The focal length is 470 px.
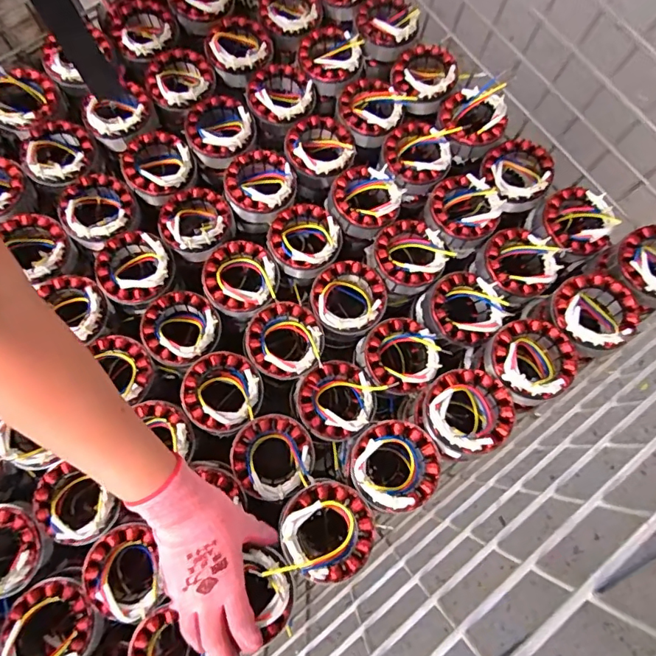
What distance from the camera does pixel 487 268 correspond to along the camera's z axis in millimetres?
550

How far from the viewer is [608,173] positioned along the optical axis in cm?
53.8

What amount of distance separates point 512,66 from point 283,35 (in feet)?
0.979

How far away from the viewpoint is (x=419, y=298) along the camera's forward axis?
57.7 cm

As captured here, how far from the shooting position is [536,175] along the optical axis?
23.38 inches

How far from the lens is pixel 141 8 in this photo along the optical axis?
0.628 metres

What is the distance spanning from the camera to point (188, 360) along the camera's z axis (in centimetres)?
53.2

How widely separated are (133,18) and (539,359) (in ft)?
2.198

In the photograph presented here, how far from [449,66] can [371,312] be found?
1.135 ft

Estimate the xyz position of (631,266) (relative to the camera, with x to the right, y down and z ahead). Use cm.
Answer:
(31.8, -6.5, 49.6)

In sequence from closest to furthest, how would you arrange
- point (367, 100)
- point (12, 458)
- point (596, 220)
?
1. point (12, 458)
2. point (596, 220)
3. point (367, 100)

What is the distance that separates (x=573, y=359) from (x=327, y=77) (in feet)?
1.492

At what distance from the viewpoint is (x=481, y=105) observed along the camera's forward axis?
24.22 inches

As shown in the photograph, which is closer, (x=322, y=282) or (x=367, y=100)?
(x=322, y=282)

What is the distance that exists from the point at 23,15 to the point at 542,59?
0.676m

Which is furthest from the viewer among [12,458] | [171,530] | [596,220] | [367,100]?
[367,100]

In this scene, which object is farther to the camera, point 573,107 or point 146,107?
point 146,107

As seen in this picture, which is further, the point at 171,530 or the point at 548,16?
the point at 548,16

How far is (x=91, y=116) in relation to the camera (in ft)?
1.877

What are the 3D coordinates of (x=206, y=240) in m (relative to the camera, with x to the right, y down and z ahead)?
(-0.141, -0.101, 0.549)

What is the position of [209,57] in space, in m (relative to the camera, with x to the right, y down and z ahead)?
(-0.154, -0.351, 0.615)

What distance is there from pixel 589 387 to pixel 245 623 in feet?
1.227

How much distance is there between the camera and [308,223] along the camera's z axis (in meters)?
0.587
